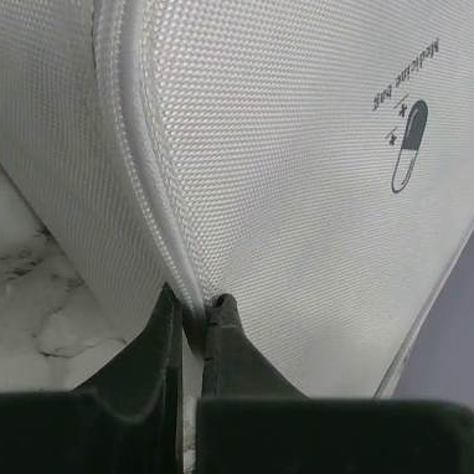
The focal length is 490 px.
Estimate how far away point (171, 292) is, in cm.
13.0
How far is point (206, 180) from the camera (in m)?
0.122
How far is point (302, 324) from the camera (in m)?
0.175
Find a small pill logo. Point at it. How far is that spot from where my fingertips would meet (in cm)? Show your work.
Where the fingertips would meet: at (204, 305), depth ≈ 14.9 cm
Small pill logo: at (418, 113), depth ≈ 19.0 cm
Forward = object depth - fingertip depth = 19.0 - 14.9 = 4.1 cm
Right of the fingertips ≈ 8.2 cm
Down from the fingertips ≈ -7.0 cm
Total distance = √(forward² + right² + down²) = √(4.1² + 8.2² + (-7.0)²) = 11.5 cm
